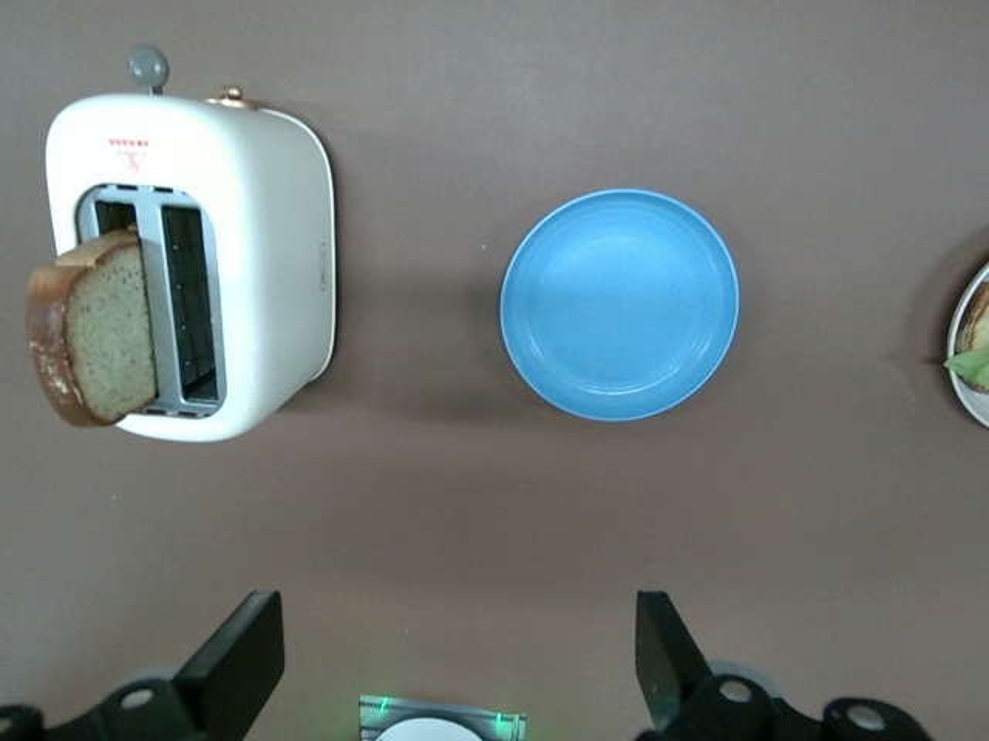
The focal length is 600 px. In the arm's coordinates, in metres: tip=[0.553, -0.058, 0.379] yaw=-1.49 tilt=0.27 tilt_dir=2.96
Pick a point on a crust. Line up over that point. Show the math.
Crust: pixel (50, 289)
Going straight down, the gripper lands at: (517, 299)
Offset right in the image ≈ -0.238 m
Offset up in the image ≈ 0.055 m
Image right, in the arm's axes = (cos(yaw), sin(yaw)) = (cos(-1.49), sin(-1.49)) = (0.081, -0.997)
Image up, in the arm's axes = (-sin(yaw), cos(yaw)) = (0.997, 0.081)
Move = offset right × image right + offset up × image up = -0.238 × (0.081, -0.997) + 0.055 × (0.997, 0.081) = (0.036, 0.242) m
Target = tip + move = (0.553, -0.058) + (0.036, 0.242) = (0.589, 0.184) m
Distance to move = √(0.036² + 0.242²) = 0.245 m
Lined up to begin with (within 0.02 m)? 0.245 ≥ 0.02, so no
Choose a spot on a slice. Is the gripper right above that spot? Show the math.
Slice: pixel (87, 300)
Going straight down, the gripper lands at: (517, 299)
Offset right in the image ≈ -0.231 m
Offset up in the image ≈ 0.047 m
Image right, in the arm's axes = (cos(yaw), sin(yaw)) = (cos(-1.49), sin(-1.49)) = (0.081, -0.997)
Image up, in the arm's axes = (-sin(yaw), cos(yaw)) = (0.997, 0.081)
Move = offset right × image right + offset up × image up = -0.231 × (0.081, -0.997) + 0.047 × (0.997, 0.081) = (0.028, 0.234) m
Target = tip + move = (0.553, -0.058) + (0.028, 0.234) = (0.581, 0.176) m
Distance to move = √(0.028² + 0.234²) = 0.236 m
Lined up (within 0.02 m)? 0.236 ≥ 0.02, so no
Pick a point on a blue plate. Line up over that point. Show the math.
Blue plate: pixel (620, 292)
Going straight down, the gripper lands at: (517, 299)
Offset right in the image ≈ 0.089 m
Offset up in the image ≈ 0.004 m
Image right, in the arm's axes = (cos(yaw), sin(yaw)) = (cos(-1.49), sin(-1.49)) = (0.081, -0.997)
Image up, in the arm's axes = (-sin(yaw), cos(yaw)) = (0.997, 0.081)
Move = offset right × image right + offset up × image up = 0.089 × (0.081, -0.997) + 0.004 × (0.997, 0.081) = (0.011, -0.088) m
Target = tip + move = (0.553, -0.058) + (0.011, -0.088) = (0.564, -0.146) m
Distance to move = √(0.011² + (-0.088)²) = 0.089 m
Lined up to begin with (within 0.02 m)? 0.089 ≥ 0.02, so no
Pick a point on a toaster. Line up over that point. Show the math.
Toaster: pixel (221, 181)
Going straight down, the gripper lands at: (517, 299)
Offset right in the image ≈ -0.169 m
Offset up in the image ≈ 0.106 m
Image right, in the arm's axes = (cos(yaw), sin(yaw)) = (cos(-1.49), sin(-1.49)) = (0.081, -0.997)
Image up, in the arm's axes = (-sin(yaw), cos(yaw)) = (0.997, 0.081)
Move = offset right × image right + offset up × image up = -0.169 × (0.081, -0.997) + 0.106 × (0.997, 0.081) = (0.092, 0.177) m
Target = tip + move = (0.553, -0.058) + (0.092, 0.177) = (0.645, 0.119) m
Distance to move = √(0.092² + 0.177²) = 0.199 m
Lined up to begin with (within 0.02 m)? 0.199 ≥ 0.02, so no
